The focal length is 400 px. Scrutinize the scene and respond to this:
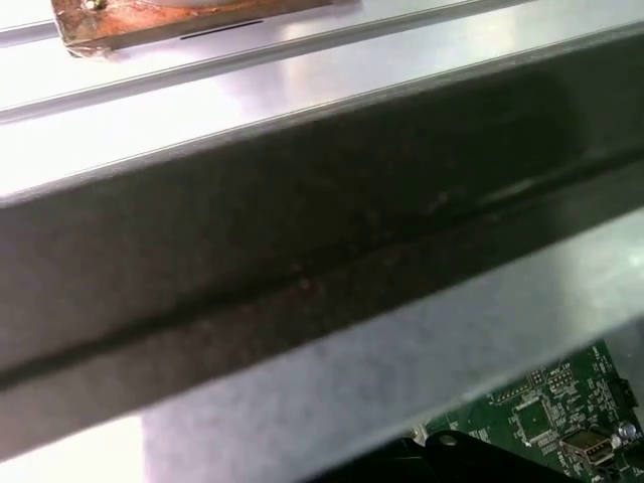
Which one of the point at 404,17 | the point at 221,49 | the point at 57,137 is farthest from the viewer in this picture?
the point at 404,17

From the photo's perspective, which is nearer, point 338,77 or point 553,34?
point 338,77

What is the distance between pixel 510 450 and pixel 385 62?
0.672ft

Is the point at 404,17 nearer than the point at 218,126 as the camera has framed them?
No

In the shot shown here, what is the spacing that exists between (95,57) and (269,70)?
85 mm

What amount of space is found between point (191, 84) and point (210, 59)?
0.056 ft

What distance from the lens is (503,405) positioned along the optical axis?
17.8 centimetres

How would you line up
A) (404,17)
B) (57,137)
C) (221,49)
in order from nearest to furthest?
(57,137), (221,49), (404,17)

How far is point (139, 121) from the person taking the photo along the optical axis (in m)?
0.194

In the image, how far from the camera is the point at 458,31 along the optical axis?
235 mm

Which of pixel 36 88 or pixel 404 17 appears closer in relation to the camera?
pixel 36 88

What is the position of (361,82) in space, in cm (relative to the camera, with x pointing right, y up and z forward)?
(2.3, 9.0, 21.9)

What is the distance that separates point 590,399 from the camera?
0.607 feet

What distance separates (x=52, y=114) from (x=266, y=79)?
0.104 meters

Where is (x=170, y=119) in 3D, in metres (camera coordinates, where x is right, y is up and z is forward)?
(-0.074, 0.063, 0.197)

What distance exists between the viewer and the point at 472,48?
234 mm

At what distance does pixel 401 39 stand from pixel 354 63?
0.111 feet

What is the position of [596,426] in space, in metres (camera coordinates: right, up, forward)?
(0.128, -0.084, 0.183)

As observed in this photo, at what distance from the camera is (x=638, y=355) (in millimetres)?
208

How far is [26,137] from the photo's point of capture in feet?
0.603

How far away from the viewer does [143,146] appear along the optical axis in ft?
0.632

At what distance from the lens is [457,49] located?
23.2cm

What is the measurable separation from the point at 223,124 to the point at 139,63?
0.168ft
